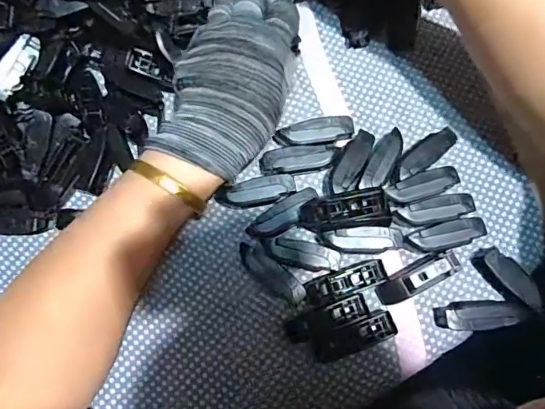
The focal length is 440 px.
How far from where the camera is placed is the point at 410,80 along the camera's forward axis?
13.24 inches

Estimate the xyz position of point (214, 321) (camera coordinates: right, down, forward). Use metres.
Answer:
(-0.040, 0.080, 0.300)

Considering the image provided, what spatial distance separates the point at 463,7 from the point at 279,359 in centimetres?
24.3

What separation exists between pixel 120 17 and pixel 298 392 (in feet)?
0.924

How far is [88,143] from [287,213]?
6.01 inches

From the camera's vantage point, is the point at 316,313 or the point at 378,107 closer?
the point at 316,313

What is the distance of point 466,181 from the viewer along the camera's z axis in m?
0.319

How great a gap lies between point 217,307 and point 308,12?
0.237 metres

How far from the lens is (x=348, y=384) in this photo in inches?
11.44

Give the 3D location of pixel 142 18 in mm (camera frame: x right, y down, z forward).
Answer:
(-91, -131, 307)

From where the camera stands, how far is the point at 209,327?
0.299 m

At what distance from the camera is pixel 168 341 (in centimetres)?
29.6

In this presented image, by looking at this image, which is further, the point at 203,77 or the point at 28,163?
the point at 28,163

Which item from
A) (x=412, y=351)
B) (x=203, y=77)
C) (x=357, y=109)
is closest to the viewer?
(x=203, y=77)

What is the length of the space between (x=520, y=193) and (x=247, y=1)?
0.232 metres

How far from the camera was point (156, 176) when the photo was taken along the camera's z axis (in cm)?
25.3

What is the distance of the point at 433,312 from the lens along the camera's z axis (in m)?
0.298

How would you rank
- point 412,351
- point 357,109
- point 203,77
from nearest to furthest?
1. point 203,77
2. point 412,351
3. point 357,109

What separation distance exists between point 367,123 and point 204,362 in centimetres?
20.7

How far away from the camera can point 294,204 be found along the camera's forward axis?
0.980 ft

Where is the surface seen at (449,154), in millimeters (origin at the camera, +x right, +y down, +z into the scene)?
(131, -37, 323)

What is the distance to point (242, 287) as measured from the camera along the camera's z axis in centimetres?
30.5
